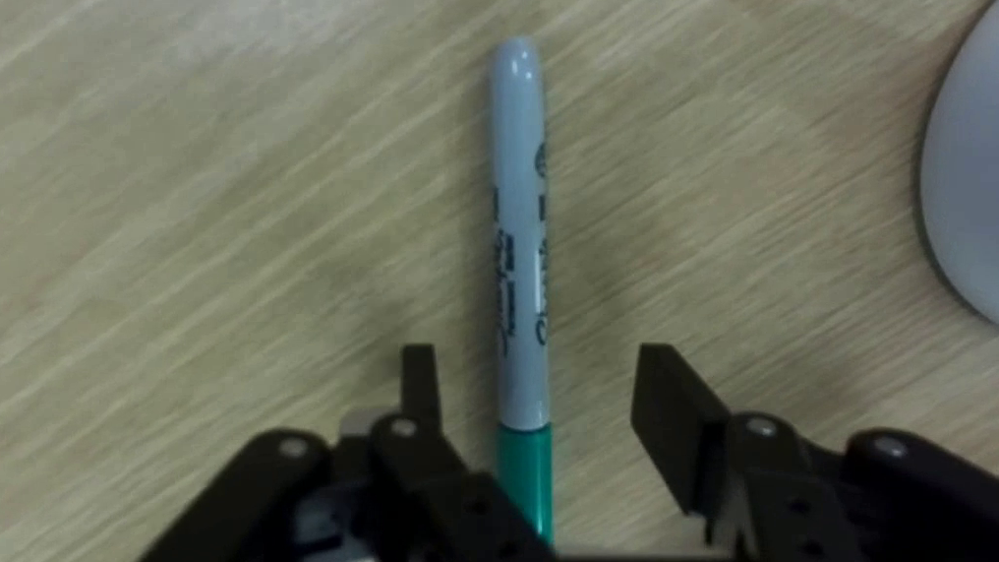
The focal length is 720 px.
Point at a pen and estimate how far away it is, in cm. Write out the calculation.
Location: (518, 127)
Edge pixels: (496, 290), (544, 289)
Size in the image = √((544 - 496)² + (290 - 289)²) = 48 px
True size ≈ 1.0 cm
Distance = focal length · true size / size in the image = 720 · 1.0 / 48 = 15.0 cm
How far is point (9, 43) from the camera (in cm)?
14.4
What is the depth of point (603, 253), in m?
0.165
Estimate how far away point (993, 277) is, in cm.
15.7
